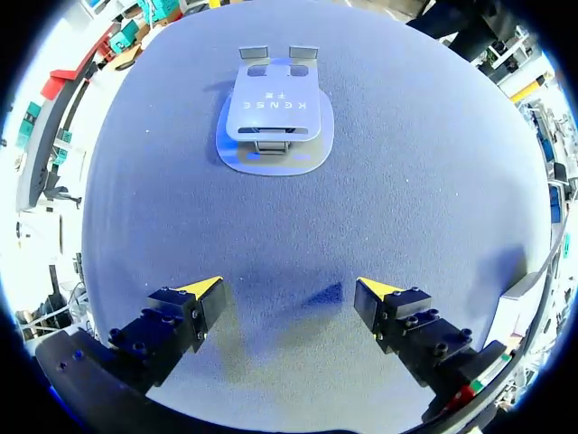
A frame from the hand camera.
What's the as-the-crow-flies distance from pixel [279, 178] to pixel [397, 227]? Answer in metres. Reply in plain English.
Between pixel [279, 178] and pixel [397, 227], the distance is 0.089 m.
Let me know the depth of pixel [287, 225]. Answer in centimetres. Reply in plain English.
In this image, the depth of pixel [287, 225] is roughly 11.8 cm.
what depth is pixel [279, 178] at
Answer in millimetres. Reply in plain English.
In this image, the depth of pixel [279, 178] is roughly 121 mm.
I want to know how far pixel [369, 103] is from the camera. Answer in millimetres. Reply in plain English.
The camera sees pixel [369, 103] at a depth of 128 mm.
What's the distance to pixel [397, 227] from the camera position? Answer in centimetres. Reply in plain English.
The distance from the camera to pixel [397, 227] is 12.0 cm.
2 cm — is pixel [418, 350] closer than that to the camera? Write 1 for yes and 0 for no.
0
